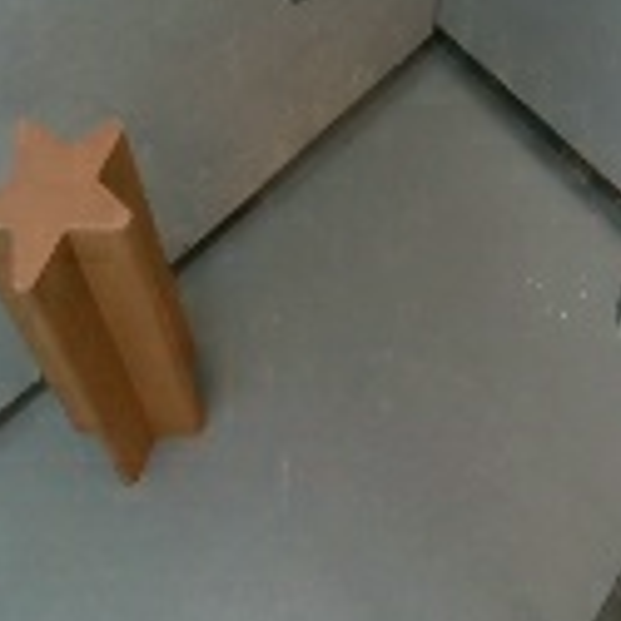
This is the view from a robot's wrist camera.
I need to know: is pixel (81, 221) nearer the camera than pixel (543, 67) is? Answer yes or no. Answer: yes
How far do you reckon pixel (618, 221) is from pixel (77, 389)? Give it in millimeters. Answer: around 236 mm
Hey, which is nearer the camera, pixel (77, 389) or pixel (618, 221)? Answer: pixel (77, 389)
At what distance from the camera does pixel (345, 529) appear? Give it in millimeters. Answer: around 298 mm
